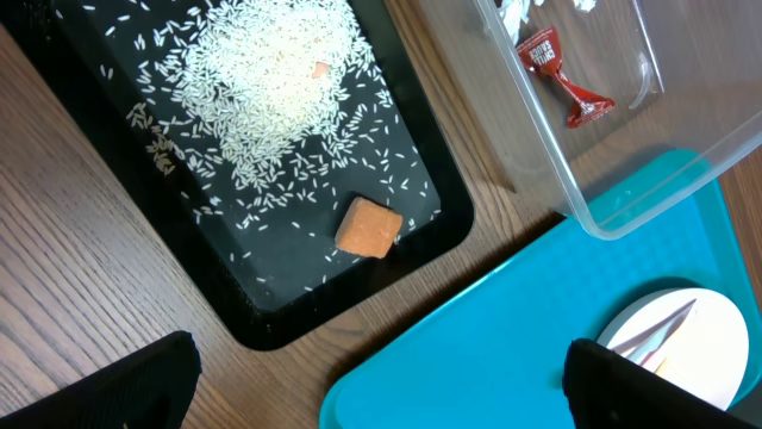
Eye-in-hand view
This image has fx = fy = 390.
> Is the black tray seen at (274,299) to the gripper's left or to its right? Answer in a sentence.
With respect to the fingers, the black tray seen at (274,299) is located on the left.
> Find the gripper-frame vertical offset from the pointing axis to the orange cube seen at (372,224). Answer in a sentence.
The up/down move of the end effector in its own frame that lines it up with the orange cube seen at (372,224) is 5.4cm down.
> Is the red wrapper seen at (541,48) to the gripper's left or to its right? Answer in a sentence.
With respect to the fingers, the red wrapper seen at (541,48) is located on the right.
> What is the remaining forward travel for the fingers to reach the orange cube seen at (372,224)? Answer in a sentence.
The fingertips would draw even with the orange cube seen at (372,224) after a forward move of 17.2cm.
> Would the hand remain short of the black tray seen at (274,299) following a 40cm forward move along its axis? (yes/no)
No.
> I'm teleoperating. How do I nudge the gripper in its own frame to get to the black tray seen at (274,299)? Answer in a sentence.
In the end effector's own frame, reaching the black tray seen at (274,299) takes a move of 8.2cm left, 11.4cm down and 16.5cm forward.
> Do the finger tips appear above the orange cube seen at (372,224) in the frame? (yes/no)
No.
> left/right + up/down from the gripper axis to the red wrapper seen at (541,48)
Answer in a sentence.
Aligning the claw with the red wrapper seen at (541,48) in the gripper's frame takes 11.5cm right and 5.9cm up.
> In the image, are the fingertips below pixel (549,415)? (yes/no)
No.
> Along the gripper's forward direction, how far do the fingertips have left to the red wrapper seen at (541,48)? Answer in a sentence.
Depth-wise, along the approach, the red wrapper seen at (541,48) lies in front of the fingers by 23.2cm.
